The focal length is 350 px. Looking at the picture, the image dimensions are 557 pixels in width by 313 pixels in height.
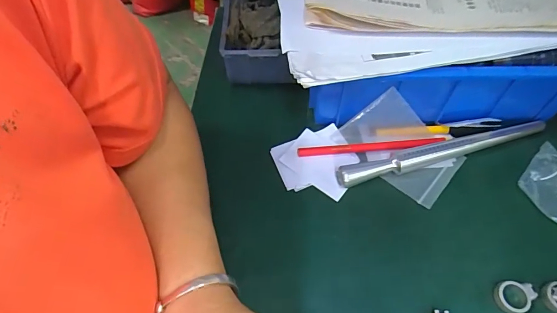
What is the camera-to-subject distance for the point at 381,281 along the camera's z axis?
29.9cm

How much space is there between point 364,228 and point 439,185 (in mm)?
93

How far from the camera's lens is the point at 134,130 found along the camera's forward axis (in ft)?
0.720

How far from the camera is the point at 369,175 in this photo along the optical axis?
1.142 ft

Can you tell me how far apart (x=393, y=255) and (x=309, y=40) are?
8.44 inches

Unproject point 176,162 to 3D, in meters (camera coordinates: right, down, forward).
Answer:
(-0.074, 0.005, 0.259)

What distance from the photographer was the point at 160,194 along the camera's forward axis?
239mm

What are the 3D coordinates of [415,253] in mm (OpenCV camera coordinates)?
(123, 88, 313)

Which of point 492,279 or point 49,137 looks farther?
point 492,279

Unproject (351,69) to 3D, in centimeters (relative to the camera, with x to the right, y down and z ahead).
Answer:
(6.6, -7.8, 31.8)

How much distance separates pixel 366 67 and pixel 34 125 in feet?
0.852

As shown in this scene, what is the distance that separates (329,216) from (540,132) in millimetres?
252

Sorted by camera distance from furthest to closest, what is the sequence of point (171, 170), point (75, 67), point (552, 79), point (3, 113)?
1. point (552, 79)
2. point (171, 170)
3. point (75, 67)
4. point (3, 113)

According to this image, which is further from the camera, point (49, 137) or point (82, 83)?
point (82, 83)

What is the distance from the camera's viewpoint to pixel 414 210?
1.111 feet

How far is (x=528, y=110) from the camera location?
37.1cm

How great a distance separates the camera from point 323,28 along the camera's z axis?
1.144 ft

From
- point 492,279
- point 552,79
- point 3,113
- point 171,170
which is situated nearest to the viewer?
point 3,113

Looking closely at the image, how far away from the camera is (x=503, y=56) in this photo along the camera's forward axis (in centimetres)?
31.9

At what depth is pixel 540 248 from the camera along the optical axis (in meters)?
0.312

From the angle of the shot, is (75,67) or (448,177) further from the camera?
(448,177)

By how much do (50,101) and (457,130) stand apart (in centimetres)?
35.9

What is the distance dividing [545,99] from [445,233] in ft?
0.584
